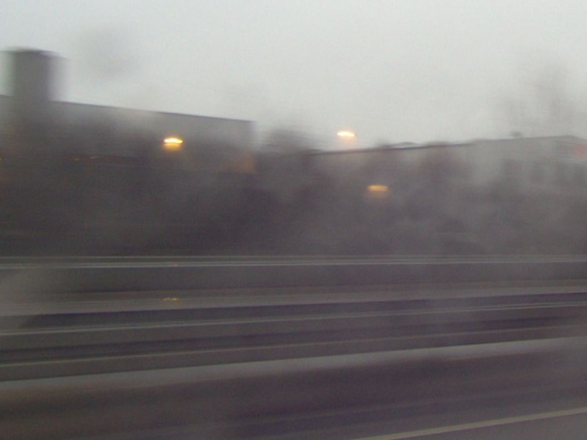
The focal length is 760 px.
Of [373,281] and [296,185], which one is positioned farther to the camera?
[296,185]

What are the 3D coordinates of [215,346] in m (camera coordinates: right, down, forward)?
(-0.57, 0.91, 5.88)

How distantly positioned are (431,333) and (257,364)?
154 centimetres

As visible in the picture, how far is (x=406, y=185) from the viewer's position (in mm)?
23855

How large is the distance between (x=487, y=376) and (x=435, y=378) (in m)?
0.46

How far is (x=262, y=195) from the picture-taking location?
74.0 ft

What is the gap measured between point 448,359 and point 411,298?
28.3 inches

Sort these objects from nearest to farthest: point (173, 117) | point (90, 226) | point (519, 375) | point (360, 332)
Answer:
point (360, 332), point (519, 375), point (90, 226), point (173, 117)

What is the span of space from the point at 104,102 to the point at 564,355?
214 ft

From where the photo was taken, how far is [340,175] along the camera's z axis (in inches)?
903

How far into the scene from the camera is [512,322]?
6.95m

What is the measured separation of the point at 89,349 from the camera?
18.3 feet

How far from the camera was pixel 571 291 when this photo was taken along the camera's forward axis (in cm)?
788

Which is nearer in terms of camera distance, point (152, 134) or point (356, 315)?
point (356, 315)

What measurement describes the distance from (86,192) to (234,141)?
528 centimetres

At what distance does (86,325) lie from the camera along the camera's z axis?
5.67 metres

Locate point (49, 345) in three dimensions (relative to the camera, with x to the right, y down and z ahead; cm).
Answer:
(-165, 83, 553)

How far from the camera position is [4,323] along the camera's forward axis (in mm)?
5851

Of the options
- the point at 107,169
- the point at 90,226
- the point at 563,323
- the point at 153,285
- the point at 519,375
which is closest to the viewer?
the point at 153,285

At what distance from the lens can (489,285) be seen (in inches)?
291

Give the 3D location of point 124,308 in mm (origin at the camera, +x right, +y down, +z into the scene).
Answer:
(-1345, 690, 6417)

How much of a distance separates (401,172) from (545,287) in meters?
15.8

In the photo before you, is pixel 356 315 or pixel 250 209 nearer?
pixel 356 315
